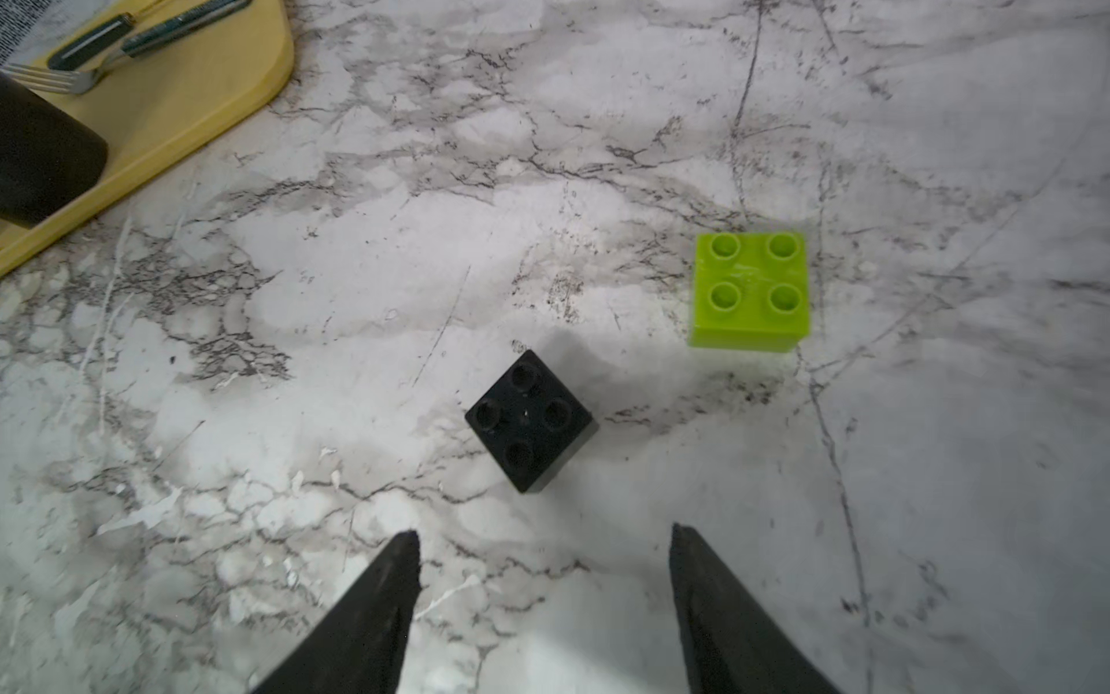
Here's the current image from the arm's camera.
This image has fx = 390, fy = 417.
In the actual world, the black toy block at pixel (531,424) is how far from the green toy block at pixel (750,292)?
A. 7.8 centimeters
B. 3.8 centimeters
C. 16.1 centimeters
A. 7.8 centimeters
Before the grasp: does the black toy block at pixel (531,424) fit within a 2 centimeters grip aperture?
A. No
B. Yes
A. No
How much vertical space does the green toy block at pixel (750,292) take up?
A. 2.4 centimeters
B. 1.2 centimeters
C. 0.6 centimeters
A. 2.4 centimeters
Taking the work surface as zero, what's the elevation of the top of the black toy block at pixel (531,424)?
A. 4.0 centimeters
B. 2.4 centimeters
B. 2.4 centimeters
